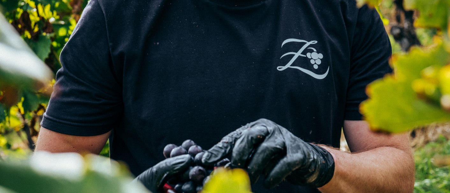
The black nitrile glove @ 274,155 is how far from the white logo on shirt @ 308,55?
11.6 inches
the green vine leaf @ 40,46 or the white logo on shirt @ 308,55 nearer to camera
the white logo on shirt
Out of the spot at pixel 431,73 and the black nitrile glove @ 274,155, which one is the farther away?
the black nitrile glove @ 274,155
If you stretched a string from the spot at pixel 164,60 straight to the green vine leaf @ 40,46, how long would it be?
17.5 inches
